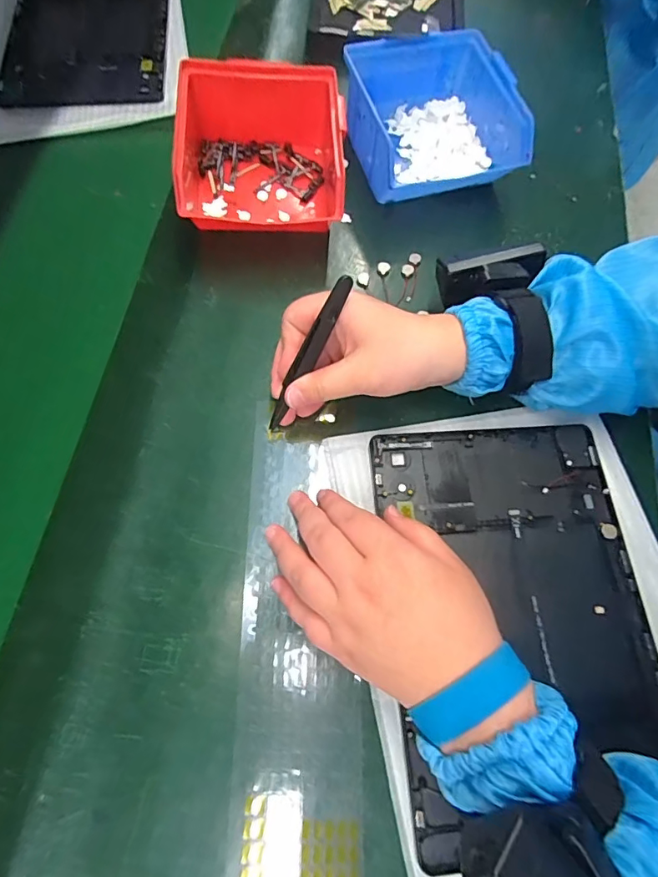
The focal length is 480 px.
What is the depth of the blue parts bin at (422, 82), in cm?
41.2
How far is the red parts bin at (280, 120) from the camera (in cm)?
38.7
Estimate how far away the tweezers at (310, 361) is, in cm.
30.4
